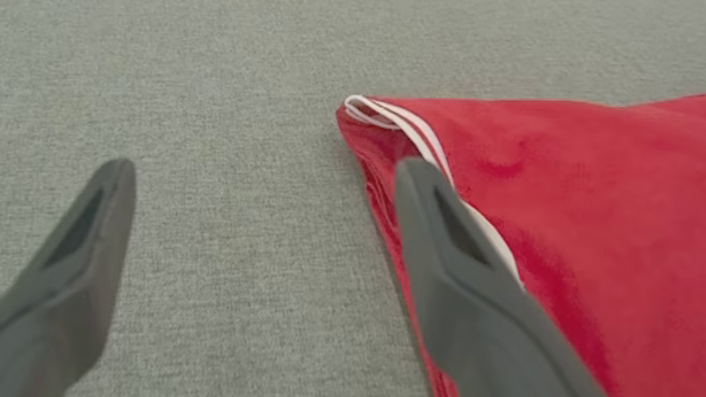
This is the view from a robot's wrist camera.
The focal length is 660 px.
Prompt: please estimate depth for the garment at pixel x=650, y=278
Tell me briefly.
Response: Depth: 22.9 cm.

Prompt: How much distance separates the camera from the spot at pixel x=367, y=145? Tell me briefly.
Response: Somewhere near 26.2 cm.

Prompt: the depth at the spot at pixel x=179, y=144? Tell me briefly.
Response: Approximately 25.8 cm.

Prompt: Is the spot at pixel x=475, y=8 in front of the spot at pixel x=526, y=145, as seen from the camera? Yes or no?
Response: No

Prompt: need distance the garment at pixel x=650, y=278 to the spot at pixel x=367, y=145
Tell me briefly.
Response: About 10.5 cm, straight-line.

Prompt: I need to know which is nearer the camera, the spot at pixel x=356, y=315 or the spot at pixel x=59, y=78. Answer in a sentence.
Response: The spot at pixel x=356, y=315 is nearer.

